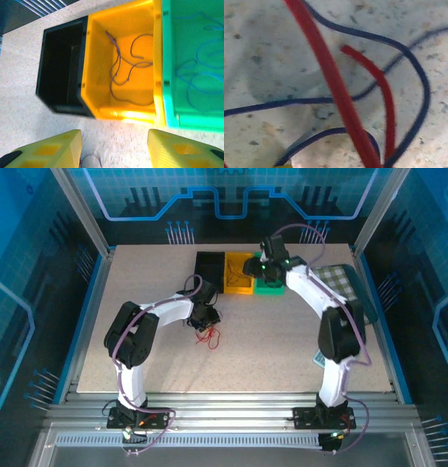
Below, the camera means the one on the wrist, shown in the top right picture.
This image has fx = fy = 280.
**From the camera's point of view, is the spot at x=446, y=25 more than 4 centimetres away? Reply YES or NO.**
YES

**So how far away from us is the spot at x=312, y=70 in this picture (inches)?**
3.2 inches

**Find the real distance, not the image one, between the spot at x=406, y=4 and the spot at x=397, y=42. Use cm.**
1.2 centimetres

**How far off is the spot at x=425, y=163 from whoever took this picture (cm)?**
11.1 centimetres

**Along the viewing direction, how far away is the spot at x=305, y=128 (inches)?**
3.5 inches

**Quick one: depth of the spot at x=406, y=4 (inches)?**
3.3 inches

